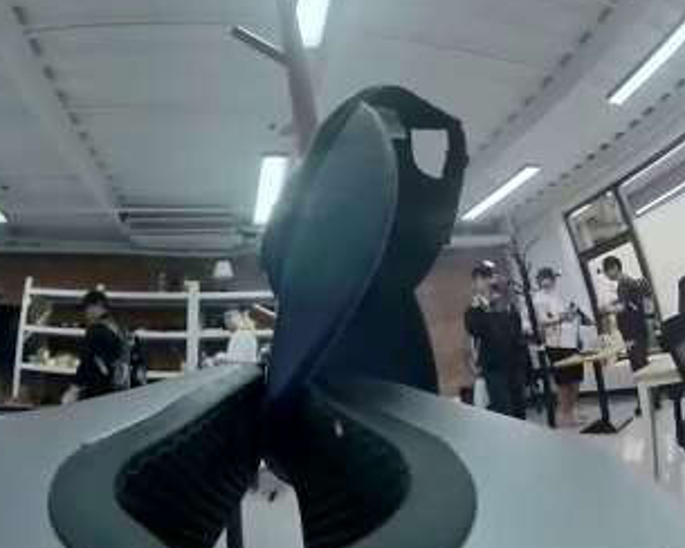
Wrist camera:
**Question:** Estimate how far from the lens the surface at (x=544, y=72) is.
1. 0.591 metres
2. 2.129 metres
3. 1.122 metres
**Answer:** 2. 2.129 metres

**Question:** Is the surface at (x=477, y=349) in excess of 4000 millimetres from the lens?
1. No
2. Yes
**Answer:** 1. No

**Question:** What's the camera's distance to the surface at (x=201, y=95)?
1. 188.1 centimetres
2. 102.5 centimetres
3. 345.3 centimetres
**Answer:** 1. 188.1 centimetres

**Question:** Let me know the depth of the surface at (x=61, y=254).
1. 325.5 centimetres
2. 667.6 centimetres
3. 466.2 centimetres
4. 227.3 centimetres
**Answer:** 1. 325.5 centimetres

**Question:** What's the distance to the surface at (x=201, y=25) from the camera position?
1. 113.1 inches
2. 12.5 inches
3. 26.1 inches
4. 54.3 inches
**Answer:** 4. 54.3 inches

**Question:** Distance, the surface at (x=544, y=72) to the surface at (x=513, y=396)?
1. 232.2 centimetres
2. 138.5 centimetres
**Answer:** 1. 232.2 centimetres

